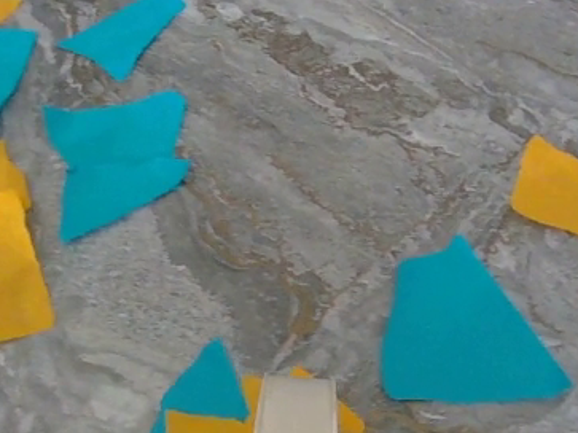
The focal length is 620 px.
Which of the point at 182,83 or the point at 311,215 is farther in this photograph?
the point at 182,83

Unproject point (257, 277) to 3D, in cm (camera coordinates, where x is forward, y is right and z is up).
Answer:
(27.5, -1.4, -2.7)

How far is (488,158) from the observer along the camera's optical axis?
12.14 inches

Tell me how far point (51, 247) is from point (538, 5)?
0.297m

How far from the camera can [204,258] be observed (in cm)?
27.9

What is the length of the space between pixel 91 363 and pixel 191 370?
4.2 centimetres

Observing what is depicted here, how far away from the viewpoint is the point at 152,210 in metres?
0.291

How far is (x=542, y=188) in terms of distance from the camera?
0.978 ft

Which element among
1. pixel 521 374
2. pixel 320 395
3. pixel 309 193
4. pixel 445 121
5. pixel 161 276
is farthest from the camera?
pixel 445 121

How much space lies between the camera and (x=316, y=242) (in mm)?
284

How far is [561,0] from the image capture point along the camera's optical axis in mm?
364

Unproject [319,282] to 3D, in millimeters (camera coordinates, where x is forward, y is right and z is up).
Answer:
(274, 13, -29)

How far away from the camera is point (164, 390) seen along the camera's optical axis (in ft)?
0.817

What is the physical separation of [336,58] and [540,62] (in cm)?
10.9

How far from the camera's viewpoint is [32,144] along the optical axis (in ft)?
1.016

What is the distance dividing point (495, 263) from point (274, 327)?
10.3 centimetres

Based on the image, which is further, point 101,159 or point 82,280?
point 101,159

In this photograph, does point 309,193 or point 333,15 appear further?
point 333,15

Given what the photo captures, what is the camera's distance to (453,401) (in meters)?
0.248

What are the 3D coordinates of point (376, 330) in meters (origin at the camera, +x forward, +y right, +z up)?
(0.264, 0.037, -0.048)

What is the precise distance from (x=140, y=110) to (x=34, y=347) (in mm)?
130

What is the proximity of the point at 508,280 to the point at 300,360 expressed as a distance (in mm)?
99

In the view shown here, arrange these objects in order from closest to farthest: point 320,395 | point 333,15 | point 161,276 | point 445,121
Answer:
point 320,395, point 161,276, point 445,121, point 333,15
